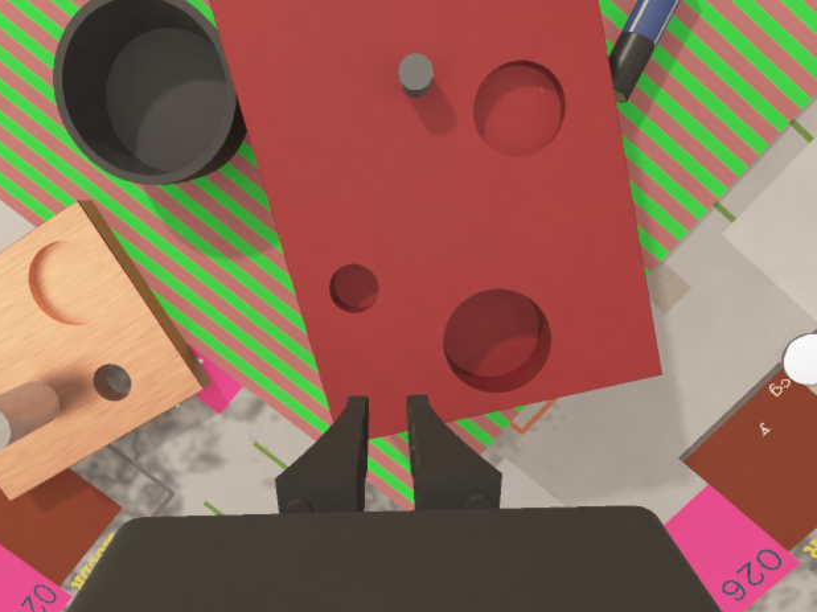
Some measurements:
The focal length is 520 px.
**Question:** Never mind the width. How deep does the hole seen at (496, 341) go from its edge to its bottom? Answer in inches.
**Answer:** Approximately 0.7 inches

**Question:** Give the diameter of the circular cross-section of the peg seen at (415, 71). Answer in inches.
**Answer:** Approximately 0.4 inches

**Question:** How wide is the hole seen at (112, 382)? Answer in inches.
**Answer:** Approximately 0.7 inches

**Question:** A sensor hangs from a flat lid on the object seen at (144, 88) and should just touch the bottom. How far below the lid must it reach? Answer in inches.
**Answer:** Approximately 0.9 inches

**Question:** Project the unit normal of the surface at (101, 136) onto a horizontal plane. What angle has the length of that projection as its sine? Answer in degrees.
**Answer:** Approximately 82°

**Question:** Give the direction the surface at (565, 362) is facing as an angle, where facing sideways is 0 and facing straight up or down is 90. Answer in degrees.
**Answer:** Approximately 90°

